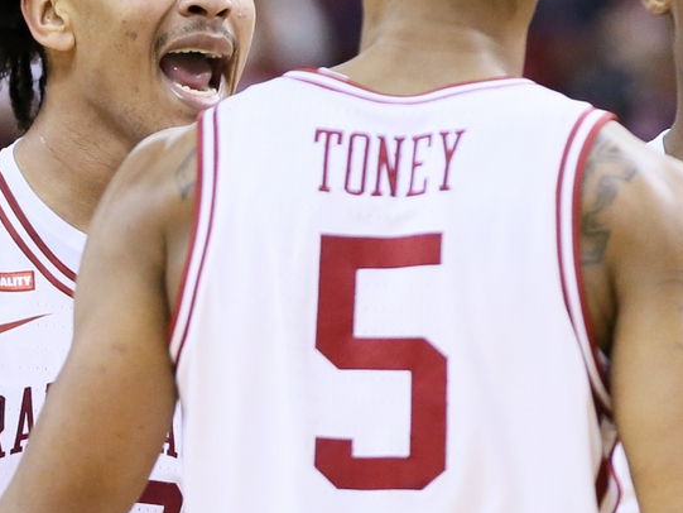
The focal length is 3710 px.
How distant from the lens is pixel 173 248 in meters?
5.22

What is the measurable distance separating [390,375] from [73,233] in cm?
307

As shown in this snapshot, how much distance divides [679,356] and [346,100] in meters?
0.66

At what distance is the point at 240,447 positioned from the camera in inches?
199

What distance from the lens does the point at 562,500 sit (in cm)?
489

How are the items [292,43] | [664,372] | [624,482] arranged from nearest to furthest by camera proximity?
[664,372] < [624,482] < [292,43]

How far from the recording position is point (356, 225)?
5.05m

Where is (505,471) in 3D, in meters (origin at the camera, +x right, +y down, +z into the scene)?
(0.22, 0.28, 4.89)

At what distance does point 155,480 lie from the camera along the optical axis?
294 inches

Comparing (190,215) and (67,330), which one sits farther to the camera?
(67,330)

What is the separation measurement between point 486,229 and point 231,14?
3.50 meters

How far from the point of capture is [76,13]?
27.5 ft

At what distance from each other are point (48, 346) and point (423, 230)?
8.86 ft

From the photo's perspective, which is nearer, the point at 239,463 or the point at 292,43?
the point at 239,463

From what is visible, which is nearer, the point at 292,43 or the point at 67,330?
the point at 67,330

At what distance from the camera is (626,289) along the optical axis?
16.2 ft

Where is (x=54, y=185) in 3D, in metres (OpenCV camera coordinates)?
(-0.62, -0.16, 8.06)

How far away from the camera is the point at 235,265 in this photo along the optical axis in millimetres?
5070

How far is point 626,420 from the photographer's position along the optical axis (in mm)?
4887

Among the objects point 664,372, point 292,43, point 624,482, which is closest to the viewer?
point 664,372

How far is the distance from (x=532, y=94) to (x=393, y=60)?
234 millimetres

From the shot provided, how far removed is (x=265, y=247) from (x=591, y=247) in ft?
1.49

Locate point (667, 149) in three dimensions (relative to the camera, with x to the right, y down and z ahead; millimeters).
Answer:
(744, -244, 8495)
